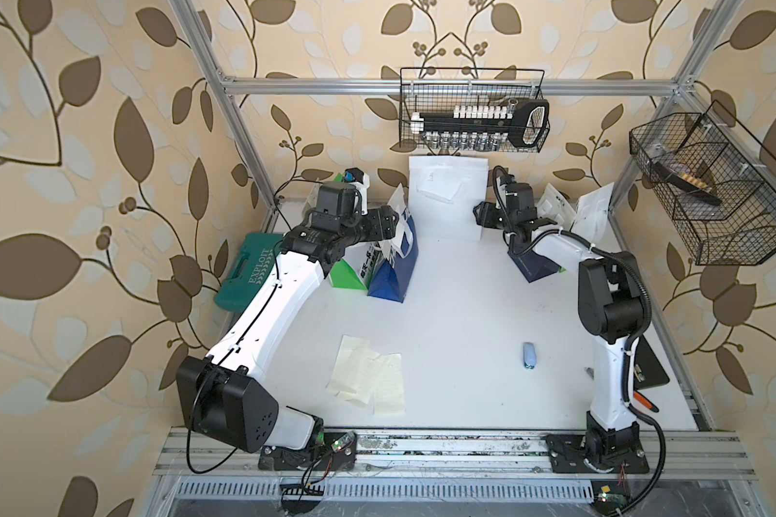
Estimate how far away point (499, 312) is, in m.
0.976
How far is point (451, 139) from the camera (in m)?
0.896
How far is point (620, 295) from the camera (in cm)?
58.8
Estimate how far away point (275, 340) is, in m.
0.469
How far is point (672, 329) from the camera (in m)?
0.977
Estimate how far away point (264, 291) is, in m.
0.487
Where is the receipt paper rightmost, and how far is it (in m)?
(513, 387), 0.844 m
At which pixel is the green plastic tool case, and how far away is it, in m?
(252, 246), 1.050 m
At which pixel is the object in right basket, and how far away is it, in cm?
(693, 183), 76.4 cm
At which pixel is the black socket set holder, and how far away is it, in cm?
(522, 123), 85.1 cm
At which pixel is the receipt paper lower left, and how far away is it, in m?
(388, 379), 0.859 m
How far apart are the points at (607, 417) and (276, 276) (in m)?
0.614
